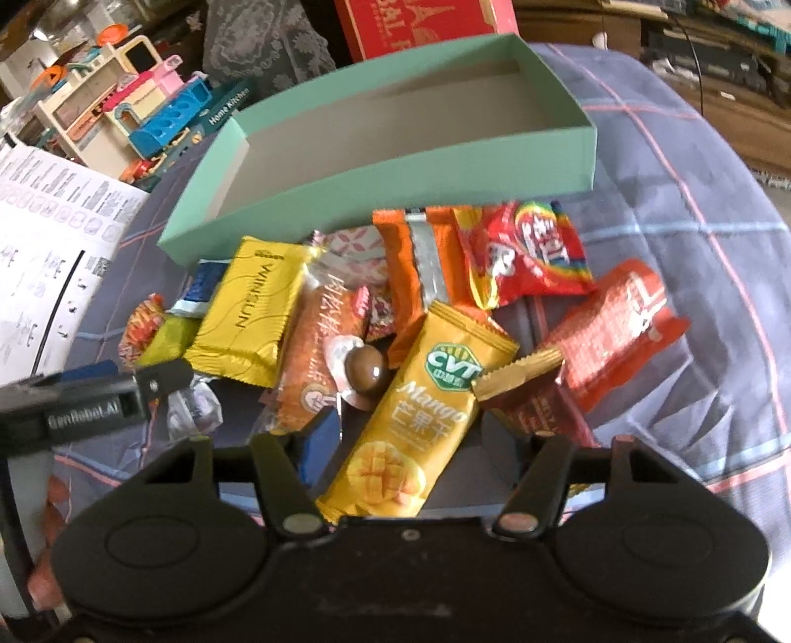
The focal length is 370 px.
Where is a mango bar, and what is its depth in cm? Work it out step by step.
Pixel: (420, 421)
Edges: (378, 403), (457, 448)
Size in the image = sqrt((457 - 378)^2 + (448 - 403)^2) = 91 px
Actual size: about 4.6 cm
Depth = focal length * actual size / size in the image = 370 * 4.6 / 91 = 18.7 cm
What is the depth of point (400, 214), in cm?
24.5
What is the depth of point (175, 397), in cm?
21.7
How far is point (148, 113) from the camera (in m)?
0.699
